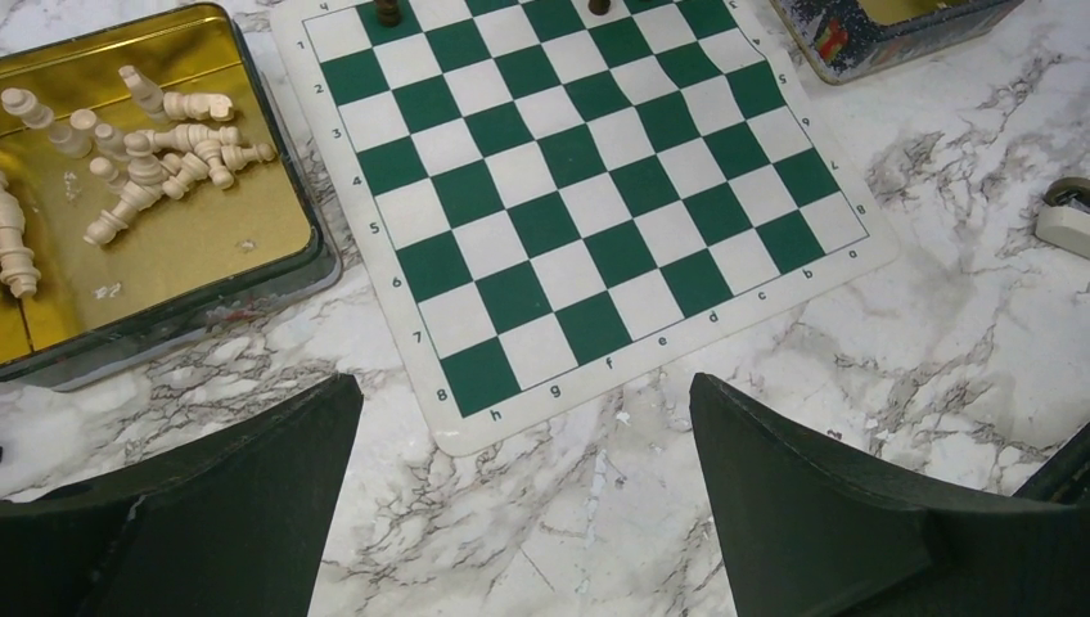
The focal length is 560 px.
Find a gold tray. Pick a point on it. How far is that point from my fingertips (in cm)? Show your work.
Where the fingertips would meet: at (523, 386), depth: about 14.9 cm
Gold tray: at (193, 257), depth: about 32.7 cm
Ahead = object depth - fingertip depth = 32.7 - 14.9 = 17.8 cm
Right of the fingertips: about -20.4 cm
Down from the fingertips: about -5.3 cm
Distance = sqrt(ahead^2 + right^2 + down^2) = sqrt(17.8^2 + (-20.4)^2 + (-5.3)^2) = 27.6 cm
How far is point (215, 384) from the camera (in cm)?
31.2
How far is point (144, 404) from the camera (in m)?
0.306
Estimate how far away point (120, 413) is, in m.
0.304
